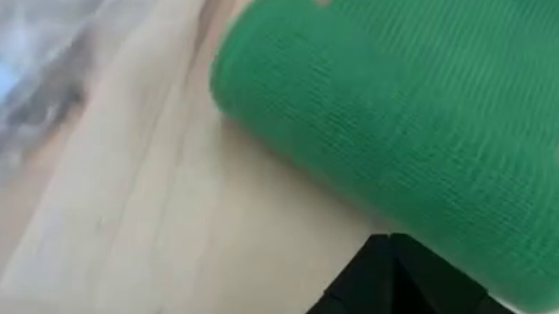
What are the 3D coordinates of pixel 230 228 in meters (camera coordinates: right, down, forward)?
(-0.013, 0.020, 0.129)

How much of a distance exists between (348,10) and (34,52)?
0.333 feet

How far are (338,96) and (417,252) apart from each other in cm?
4.5

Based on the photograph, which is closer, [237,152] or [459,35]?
[237,152]

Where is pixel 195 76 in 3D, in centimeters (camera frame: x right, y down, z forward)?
(-2.6, -2.5, 14.8)

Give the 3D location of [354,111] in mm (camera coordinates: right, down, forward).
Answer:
(19, -11, 115)

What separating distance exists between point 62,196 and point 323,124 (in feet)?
0.233

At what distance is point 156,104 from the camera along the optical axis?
0.142m

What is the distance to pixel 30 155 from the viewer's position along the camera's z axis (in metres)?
0.130

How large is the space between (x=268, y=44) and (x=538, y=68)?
0.112 m

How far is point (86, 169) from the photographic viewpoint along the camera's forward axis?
5.15 inches

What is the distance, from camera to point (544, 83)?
16.3 cm

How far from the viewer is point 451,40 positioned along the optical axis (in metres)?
0.165

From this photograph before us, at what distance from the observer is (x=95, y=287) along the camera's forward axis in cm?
11.8

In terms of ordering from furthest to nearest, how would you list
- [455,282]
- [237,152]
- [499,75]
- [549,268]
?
[499,75]
[237,152]
[549,268]
[455,282]

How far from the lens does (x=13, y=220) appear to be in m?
0.123

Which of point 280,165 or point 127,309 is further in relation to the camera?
point 280,165

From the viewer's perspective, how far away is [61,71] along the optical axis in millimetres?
143

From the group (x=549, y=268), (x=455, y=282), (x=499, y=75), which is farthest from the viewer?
(x=499, y=75)

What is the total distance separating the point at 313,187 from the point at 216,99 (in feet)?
0.125

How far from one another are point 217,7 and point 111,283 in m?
0.095

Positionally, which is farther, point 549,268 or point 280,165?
point 280,165

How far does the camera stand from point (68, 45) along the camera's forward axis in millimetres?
147
